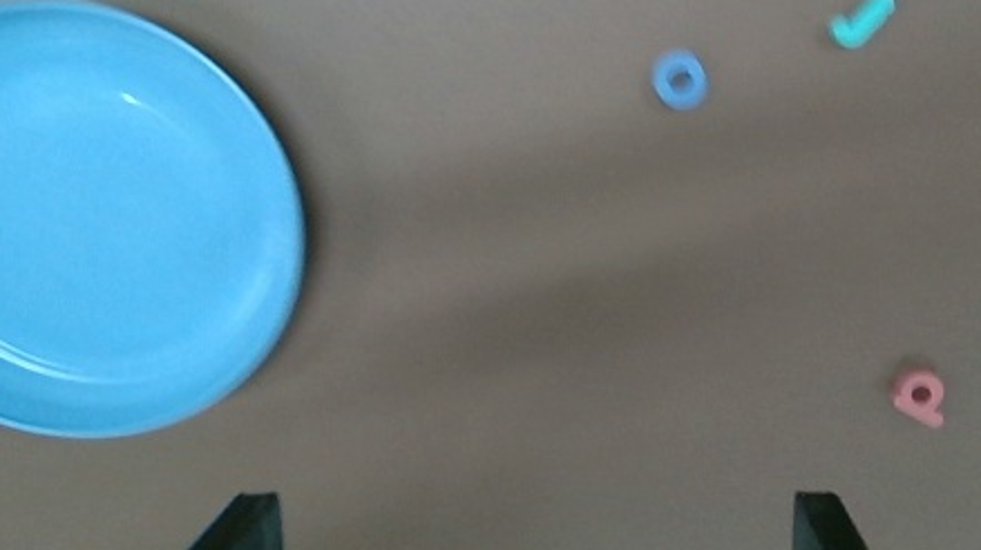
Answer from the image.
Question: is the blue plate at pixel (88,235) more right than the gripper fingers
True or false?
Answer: False.

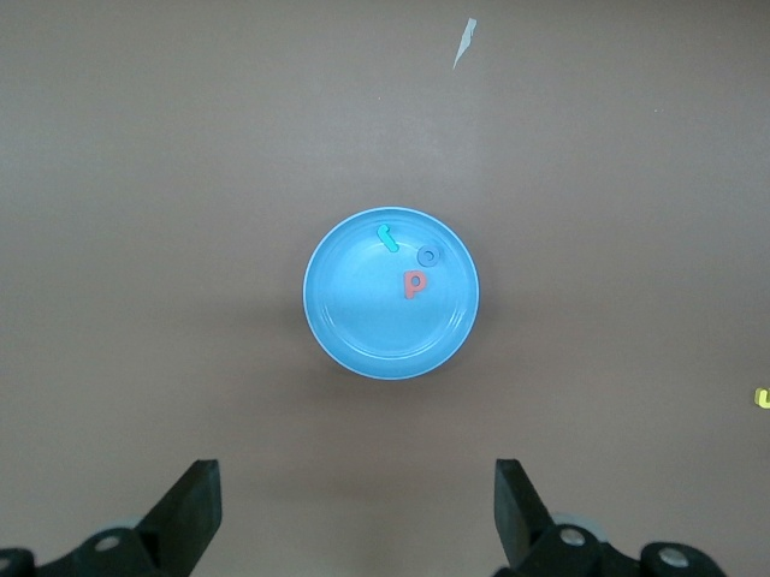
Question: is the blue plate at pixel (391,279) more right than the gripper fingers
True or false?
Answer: True.

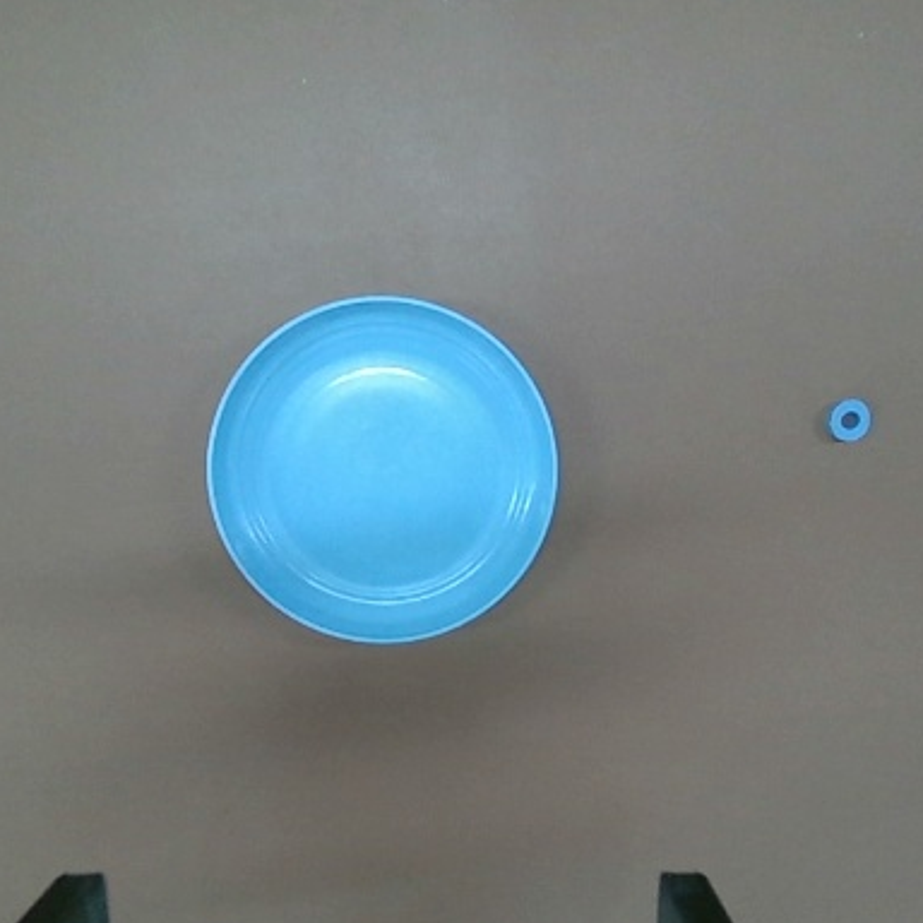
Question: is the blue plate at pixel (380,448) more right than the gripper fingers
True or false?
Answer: False.

